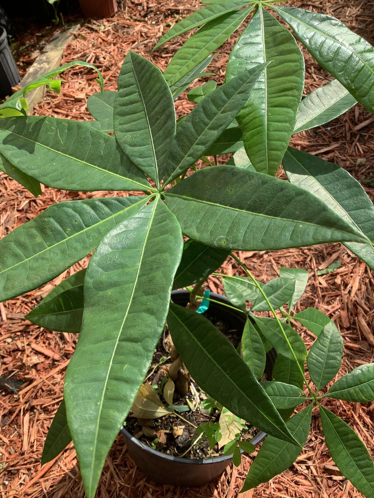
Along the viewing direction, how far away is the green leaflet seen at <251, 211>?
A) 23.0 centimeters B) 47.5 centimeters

B

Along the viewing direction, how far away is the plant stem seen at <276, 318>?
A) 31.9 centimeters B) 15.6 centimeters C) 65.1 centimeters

C

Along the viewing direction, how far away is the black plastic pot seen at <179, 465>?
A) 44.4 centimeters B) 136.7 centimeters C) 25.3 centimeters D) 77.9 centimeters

D

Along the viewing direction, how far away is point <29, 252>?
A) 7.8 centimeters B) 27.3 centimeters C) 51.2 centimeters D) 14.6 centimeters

C

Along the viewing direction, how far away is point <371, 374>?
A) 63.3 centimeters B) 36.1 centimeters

A

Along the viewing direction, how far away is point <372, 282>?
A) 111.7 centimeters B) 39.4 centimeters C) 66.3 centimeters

A

